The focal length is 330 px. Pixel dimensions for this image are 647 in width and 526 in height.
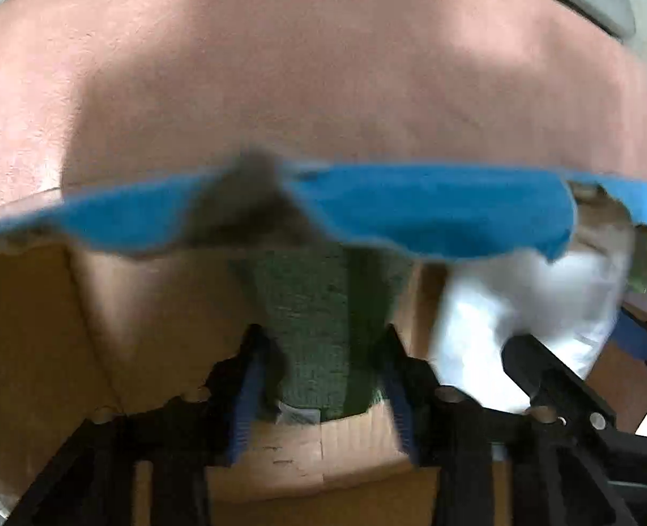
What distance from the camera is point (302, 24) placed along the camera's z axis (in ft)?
0.354

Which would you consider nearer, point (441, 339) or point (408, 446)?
point (408, 446)

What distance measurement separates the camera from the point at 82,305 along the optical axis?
12.6 centimetres

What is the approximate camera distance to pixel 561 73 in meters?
0.136

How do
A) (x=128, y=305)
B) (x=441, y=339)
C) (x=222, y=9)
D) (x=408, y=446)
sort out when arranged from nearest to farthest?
(x=408, y=446)
(x=222, y=9)
(x=128, y=305)
(x=441, y=339)

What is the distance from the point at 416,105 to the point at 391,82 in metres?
0.015

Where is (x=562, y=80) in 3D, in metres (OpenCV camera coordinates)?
(0.149, -0.110, 0.138)

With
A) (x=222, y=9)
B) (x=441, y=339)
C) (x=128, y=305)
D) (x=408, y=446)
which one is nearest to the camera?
(x=408, y=446)

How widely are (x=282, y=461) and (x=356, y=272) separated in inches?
6.30

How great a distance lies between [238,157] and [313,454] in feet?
0.612

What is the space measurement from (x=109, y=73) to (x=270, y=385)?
14.4 cm

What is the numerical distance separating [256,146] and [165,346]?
103mm

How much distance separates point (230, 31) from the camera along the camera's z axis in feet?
0.340

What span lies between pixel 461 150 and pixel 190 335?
0.155 metres

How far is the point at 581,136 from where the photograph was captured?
0.154 m

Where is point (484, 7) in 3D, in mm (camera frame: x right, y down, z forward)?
(86, -132, 116)

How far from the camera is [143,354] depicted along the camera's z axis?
0.142m

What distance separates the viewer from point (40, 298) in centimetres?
9.9

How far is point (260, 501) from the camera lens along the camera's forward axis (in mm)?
206

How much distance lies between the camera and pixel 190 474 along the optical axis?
5.3 cm

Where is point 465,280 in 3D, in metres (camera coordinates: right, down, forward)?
(0.066, 0.009, 0.143)

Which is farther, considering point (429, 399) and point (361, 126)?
point (361, 126)
